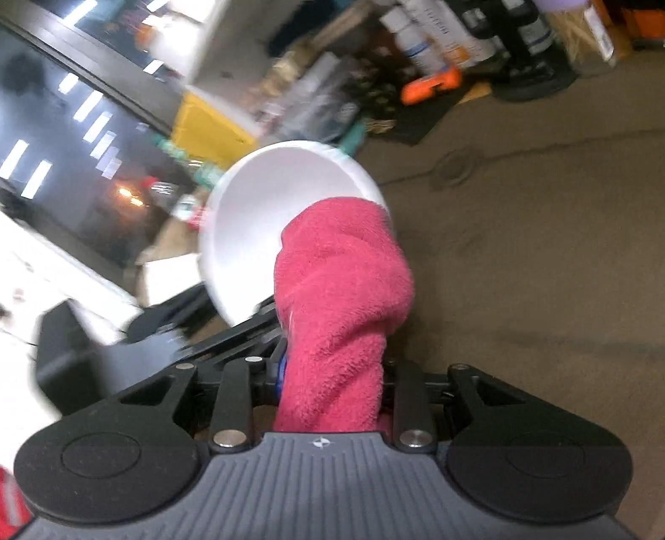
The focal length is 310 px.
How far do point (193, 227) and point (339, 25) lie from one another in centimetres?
54.8

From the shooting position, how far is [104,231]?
2.682 ft

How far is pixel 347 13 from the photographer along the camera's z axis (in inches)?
11.08

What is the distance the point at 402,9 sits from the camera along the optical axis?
0.25m

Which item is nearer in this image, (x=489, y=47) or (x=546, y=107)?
(x=546, y=107)

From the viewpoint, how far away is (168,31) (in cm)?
30.2

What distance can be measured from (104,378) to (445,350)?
7.14 inches

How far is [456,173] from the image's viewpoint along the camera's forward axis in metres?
0.21

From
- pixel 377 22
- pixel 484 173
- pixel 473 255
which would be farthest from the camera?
pixel 377 22

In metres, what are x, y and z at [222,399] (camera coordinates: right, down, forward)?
(-0.027, 0.032, 0.069)

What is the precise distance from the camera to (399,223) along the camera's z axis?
224 mm

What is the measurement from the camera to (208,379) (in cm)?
8.4

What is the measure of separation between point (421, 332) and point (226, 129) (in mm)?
436

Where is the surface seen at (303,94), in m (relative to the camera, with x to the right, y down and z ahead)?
(-0.033, -0.205, 0.327)

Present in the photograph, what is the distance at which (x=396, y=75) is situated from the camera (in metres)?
0.30

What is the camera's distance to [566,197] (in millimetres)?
127

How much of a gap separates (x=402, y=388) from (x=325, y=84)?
0.35m

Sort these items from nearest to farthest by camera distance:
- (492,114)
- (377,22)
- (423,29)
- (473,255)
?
(473,255), (492,114), (423,29), (377,22)

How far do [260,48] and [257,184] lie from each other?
398mm

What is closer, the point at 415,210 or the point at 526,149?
the point at 526,149

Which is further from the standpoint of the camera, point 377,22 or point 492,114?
point 377,22

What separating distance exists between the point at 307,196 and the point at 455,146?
5.07 inches

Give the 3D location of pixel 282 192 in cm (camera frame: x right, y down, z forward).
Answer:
(-3.2, -5.0, 19.5)
